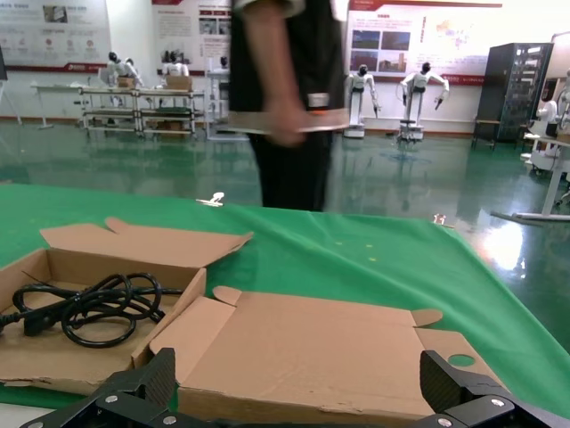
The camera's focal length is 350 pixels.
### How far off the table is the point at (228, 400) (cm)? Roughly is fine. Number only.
5

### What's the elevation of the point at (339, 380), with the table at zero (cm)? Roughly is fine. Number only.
3

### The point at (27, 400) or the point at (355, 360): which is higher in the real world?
point at (355, 360)

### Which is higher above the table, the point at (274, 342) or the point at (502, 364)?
point at (274, 342)

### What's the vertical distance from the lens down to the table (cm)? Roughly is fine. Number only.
30

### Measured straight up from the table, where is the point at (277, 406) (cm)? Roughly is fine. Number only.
5

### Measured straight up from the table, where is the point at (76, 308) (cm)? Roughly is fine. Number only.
4

